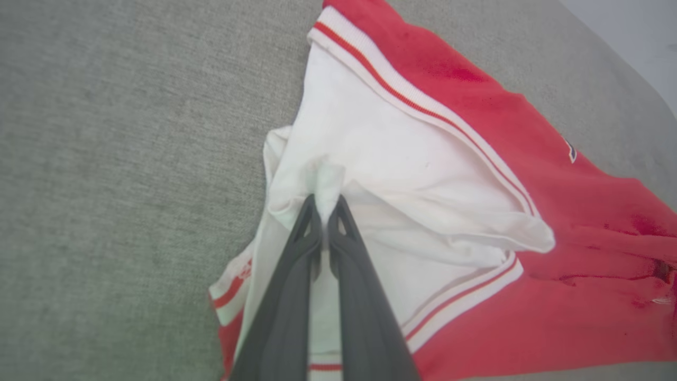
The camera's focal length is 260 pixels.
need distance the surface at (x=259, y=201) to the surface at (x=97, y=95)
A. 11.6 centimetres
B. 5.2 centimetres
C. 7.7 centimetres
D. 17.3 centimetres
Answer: C. 7.7 centimetres
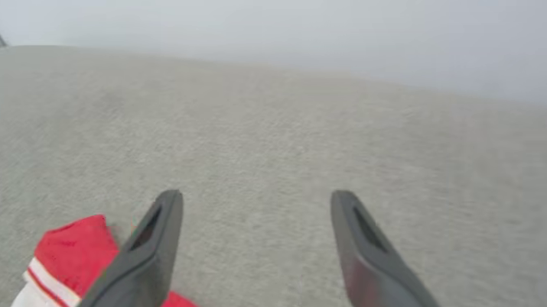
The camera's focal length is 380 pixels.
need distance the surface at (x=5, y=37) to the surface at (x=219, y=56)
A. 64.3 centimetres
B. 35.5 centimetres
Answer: A. 64.3 centimetres
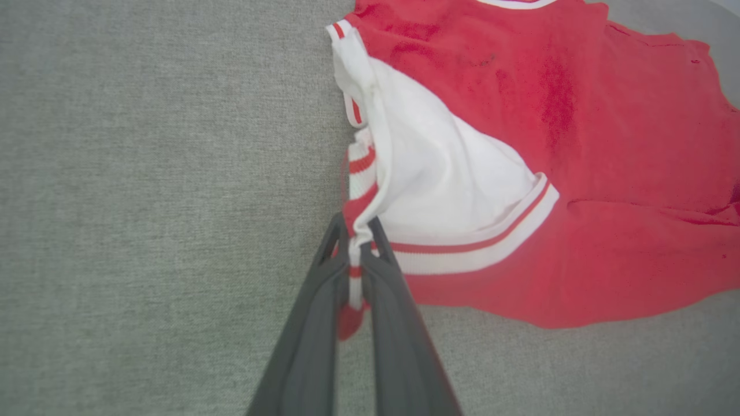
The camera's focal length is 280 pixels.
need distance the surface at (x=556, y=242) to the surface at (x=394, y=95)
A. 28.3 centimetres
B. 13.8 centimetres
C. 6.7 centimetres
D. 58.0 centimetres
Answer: B. 13.8 centimetres
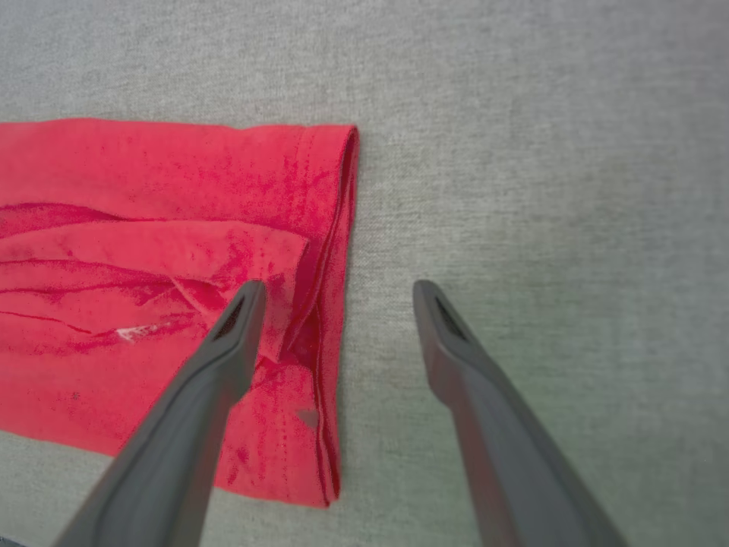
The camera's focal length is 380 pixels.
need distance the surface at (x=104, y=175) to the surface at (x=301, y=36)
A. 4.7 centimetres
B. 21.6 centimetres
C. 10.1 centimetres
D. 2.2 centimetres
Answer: C. 10.1 centimetres
